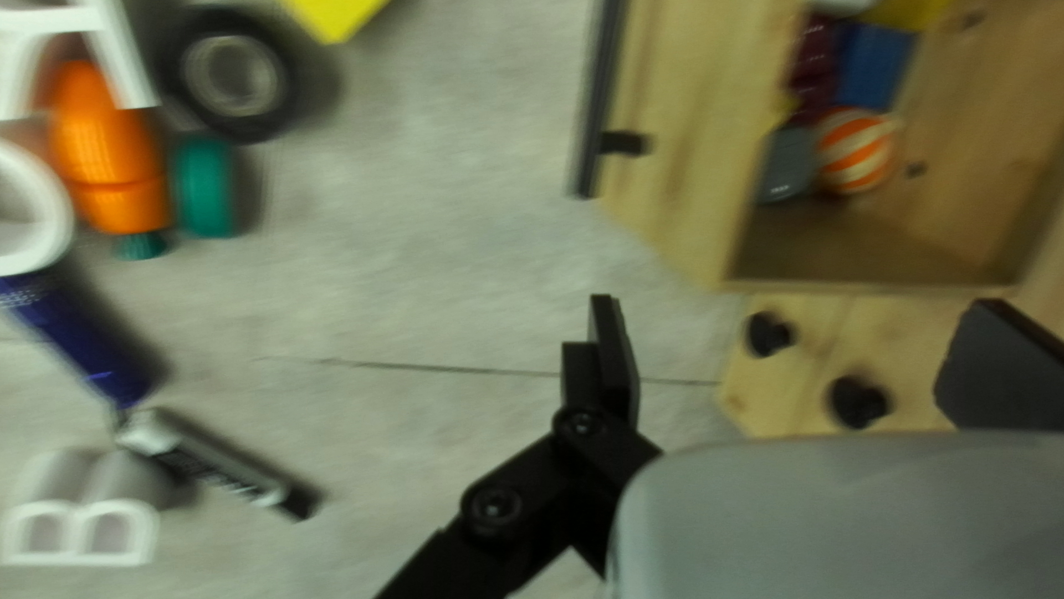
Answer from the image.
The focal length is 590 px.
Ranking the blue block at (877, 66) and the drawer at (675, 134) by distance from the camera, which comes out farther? The blue block.
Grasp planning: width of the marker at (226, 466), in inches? 1.0 in.
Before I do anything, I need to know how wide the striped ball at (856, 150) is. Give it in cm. 4.4 cm.
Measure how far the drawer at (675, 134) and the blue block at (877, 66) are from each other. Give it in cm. 16.3 cm.
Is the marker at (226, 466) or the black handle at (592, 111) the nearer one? The black handle.
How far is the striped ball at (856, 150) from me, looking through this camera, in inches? 12.9 in.
